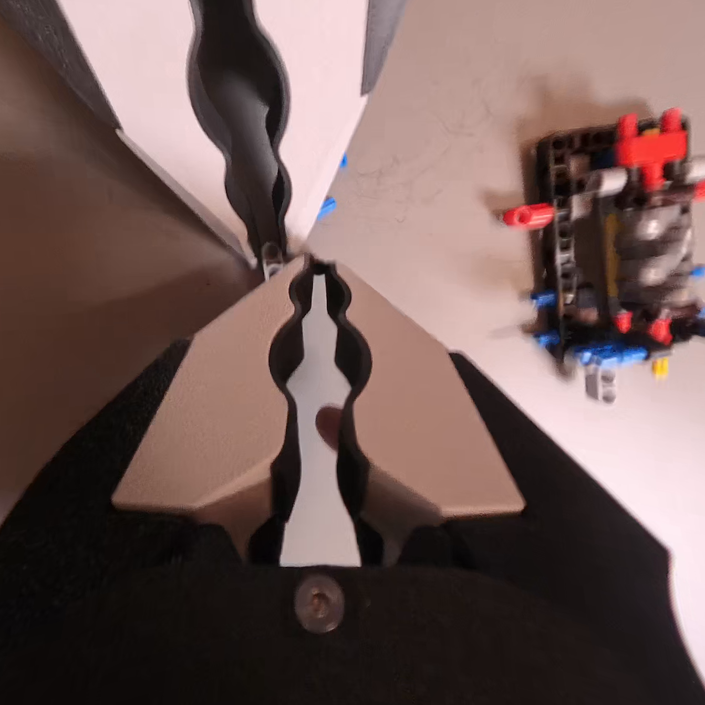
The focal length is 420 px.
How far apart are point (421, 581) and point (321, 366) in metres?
0.12

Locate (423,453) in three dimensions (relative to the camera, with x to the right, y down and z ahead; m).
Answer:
(0.012, 0.017, 0.075)

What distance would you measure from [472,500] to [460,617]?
0.02 metres

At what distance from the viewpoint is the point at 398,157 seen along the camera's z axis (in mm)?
155

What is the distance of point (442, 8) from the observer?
0.478ft

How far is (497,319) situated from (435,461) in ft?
0.38

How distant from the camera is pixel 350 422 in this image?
0.08 m

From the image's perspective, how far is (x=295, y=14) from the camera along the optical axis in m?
0.08

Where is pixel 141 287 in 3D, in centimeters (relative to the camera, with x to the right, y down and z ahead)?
(-7.9, -2.5, 15.0)

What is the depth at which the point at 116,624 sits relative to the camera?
1.95 inches

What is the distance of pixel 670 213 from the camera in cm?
14.5

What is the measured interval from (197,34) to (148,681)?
10.9 centimetres

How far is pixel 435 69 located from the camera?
0.15 metres

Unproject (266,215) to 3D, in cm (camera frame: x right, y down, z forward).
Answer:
(-3.2, -5.2, 15.1)

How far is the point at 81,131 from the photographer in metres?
0.14

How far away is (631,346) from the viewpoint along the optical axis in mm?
147

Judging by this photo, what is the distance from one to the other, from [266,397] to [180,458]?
19 millimetres
